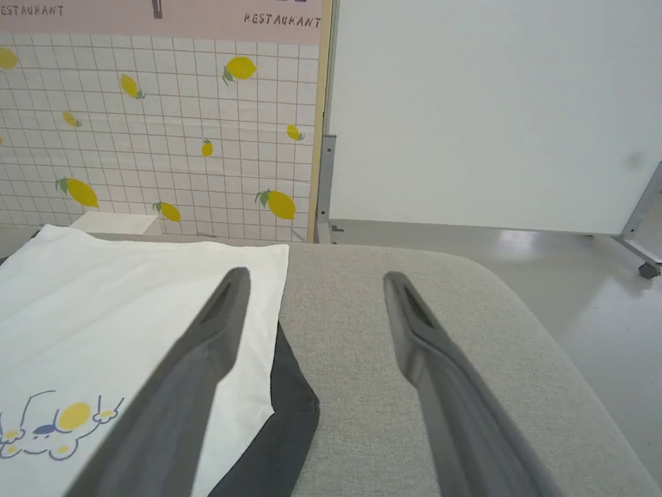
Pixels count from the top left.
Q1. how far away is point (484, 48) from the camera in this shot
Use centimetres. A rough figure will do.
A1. roughly 97 cm

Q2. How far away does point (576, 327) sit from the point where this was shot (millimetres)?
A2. roughly 976 mm

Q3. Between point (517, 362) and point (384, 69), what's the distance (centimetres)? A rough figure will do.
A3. roughly 88 cm

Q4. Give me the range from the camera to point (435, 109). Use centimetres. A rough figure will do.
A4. roughly 105 cm

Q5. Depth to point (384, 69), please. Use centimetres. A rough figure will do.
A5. roughly 98 cm

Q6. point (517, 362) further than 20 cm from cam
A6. yes

